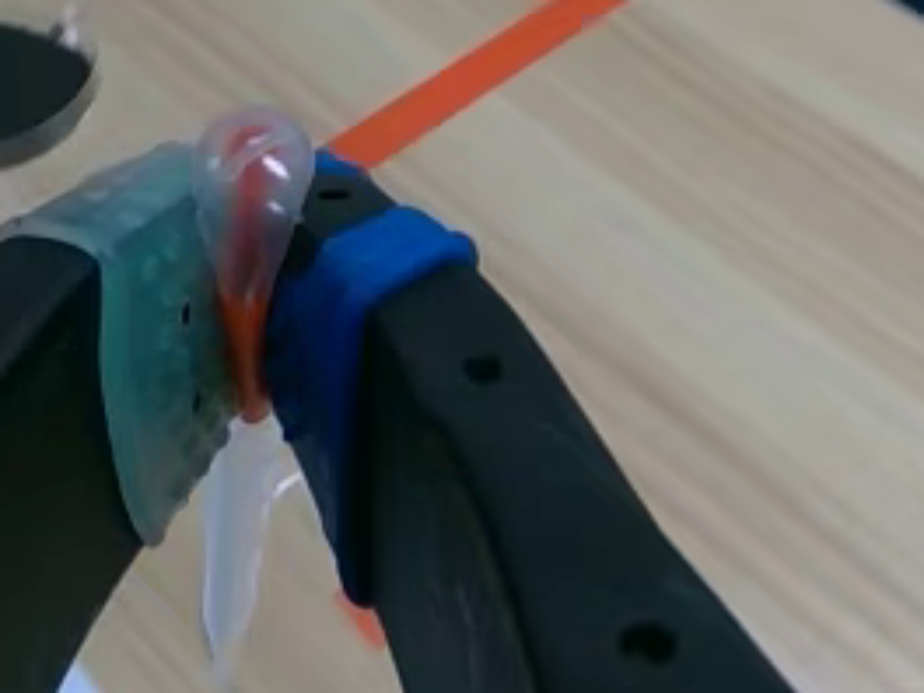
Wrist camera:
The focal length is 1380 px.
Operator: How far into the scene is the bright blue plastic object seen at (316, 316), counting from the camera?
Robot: 105 mm
